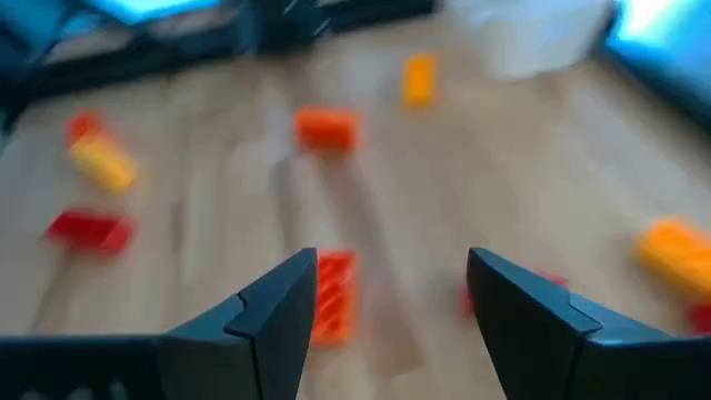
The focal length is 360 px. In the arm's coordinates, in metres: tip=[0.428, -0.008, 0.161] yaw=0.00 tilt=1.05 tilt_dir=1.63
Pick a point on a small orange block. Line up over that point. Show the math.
Small orange block: at (337, 299)
Spot straight below the gripper: (407, 389)
Error right in the image ~ -0.045 m
Error up in the image ~ 0.056 m
Image right, in the arm's axes = (cos(yaw), sin(yaw)) = (cos(0.00), sin(0.00)) = (1.000, 0.000)
Image up, in the arm's axes = (-sin(yaw), cos(yaw)) = (0.000, 1.000)
Move = error right * image right + error up * image up = -0.045 * (1.000, 0.000) + 0.056 * (0.000, 1.000) = (-0.045, 0.056) m
Goal = tip + move = (0.428, -0.008) + (-0.045, 0.056) = (0.383, 0.048) m
Length of the move = sqrt((-0.045)**2 + 0.056**2) = 0.072 m
Lined up to begin with (within 0.02 m)? 0.072 >= 0.02, so no
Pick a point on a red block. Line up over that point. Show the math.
Red block: at (97, 232)
Spot straight below the gripper: (407, 389)
Error right in the image ~ -0.262 m
Error up in the image ~ 0.124 m
Image right, in the arm's axes = (cos(yaw), sin(yaw)) = (cos(0.00), sin(0.00)) = (1.000, 0.000)
Image up, in the arm's axes = (-sin(yaw), cos(yaw)) = (0.000, 1.000)
Move = error right * image right + error up * image up = -0.262 * (1.000, 0.000) + 0.124 * (0.000, 1.000) = (-0.262, 0.124) m
Goal = tip + move = (0.428, -0.008) + (-0.262, 0.124) = (0.166, 0.116) m
Length of the move = sqrt((-0.262)**2 + 0.124**2) = 0.290 m
Lined up to begin with (within 0.02 m)? 0.290 >= 0.02, so no
